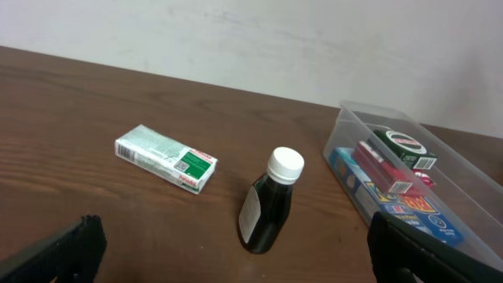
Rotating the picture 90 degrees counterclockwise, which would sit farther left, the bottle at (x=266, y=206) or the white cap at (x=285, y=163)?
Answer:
the white cap
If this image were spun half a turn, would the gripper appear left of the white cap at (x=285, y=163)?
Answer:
no
